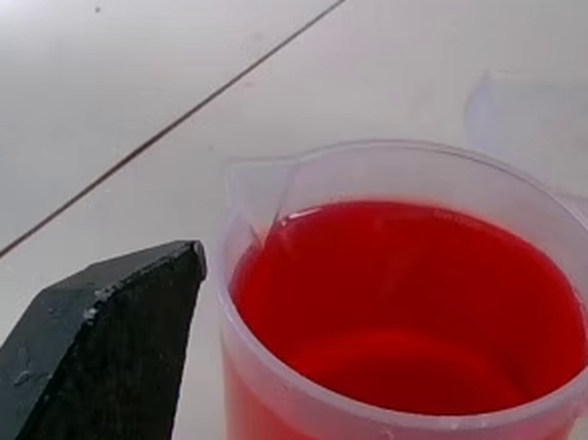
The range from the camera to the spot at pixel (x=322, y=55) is 444 mm.
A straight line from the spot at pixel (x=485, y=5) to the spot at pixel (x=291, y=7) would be 131 mm long.
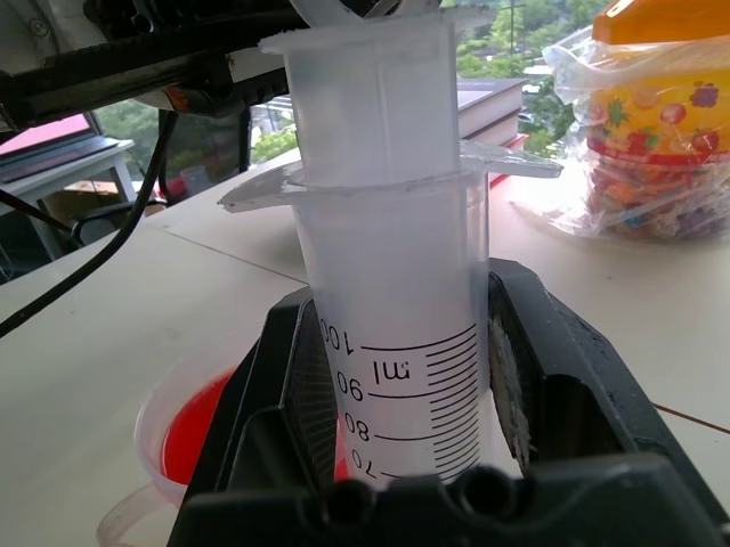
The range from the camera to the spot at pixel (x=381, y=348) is 79 mm.
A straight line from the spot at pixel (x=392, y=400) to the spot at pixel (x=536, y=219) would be 431 mm long.
